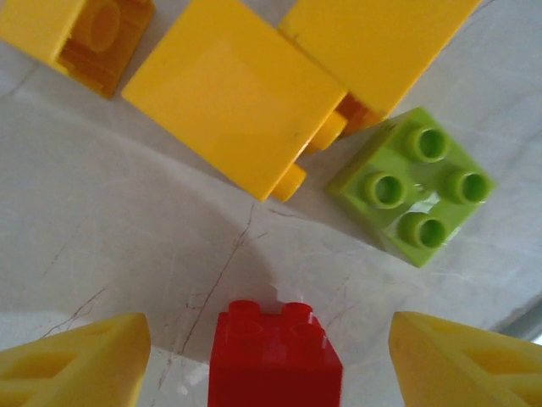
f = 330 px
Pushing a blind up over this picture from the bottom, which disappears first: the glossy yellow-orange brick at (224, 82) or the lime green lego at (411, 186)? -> the lime green lego
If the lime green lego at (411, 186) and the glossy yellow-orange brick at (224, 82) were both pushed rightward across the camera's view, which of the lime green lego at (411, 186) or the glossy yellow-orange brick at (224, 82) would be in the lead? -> the lime green lego
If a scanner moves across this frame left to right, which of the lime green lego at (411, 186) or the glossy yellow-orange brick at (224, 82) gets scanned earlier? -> the glossy yellow-orange brick
